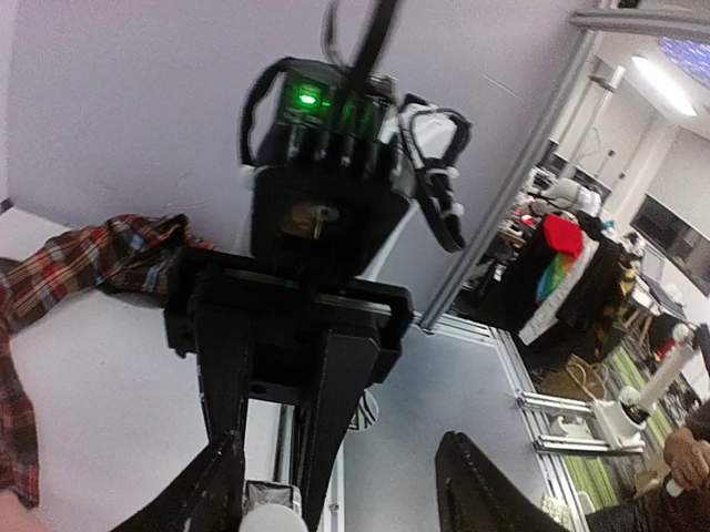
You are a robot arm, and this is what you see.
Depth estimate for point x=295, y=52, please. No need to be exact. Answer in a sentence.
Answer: Point x=295, y=52 appears at a camera distance of 0.55 m.
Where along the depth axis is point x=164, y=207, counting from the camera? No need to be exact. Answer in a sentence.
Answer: Point x=164, y=207 sits 0.69 m from the camera.
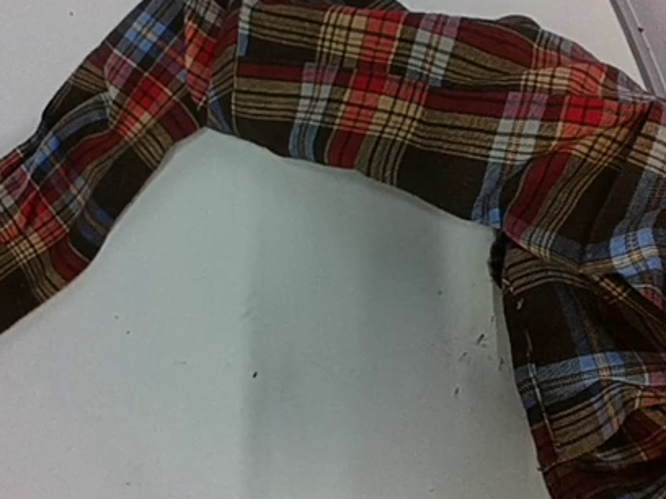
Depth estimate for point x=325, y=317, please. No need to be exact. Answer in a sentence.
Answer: Point x=325, y=317 appears at a camera distance of 0.32 m.
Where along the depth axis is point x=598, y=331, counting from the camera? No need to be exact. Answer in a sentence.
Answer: Point x=598, y=331 sits 0.24 m from the camera.
